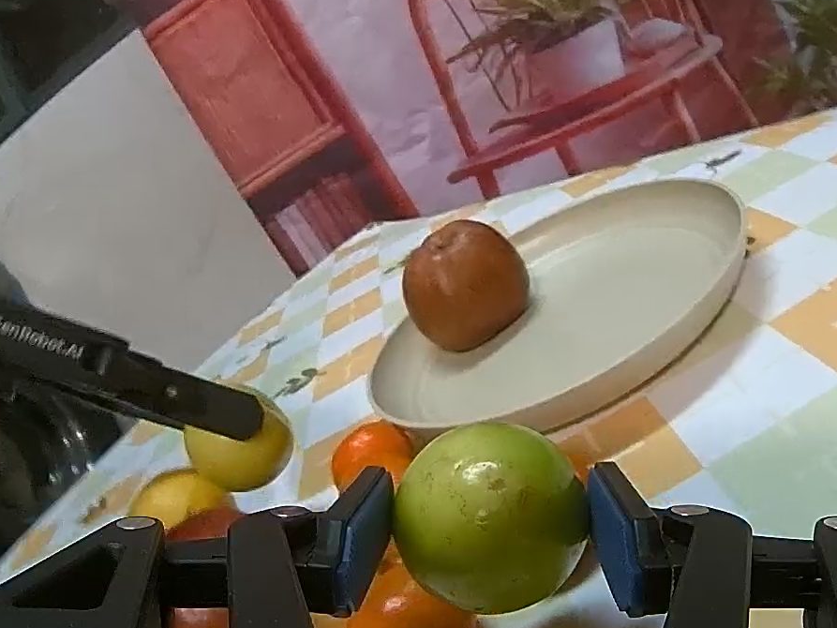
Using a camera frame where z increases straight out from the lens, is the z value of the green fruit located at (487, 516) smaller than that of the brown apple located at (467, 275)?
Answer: yes
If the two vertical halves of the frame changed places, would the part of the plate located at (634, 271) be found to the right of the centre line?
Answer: no
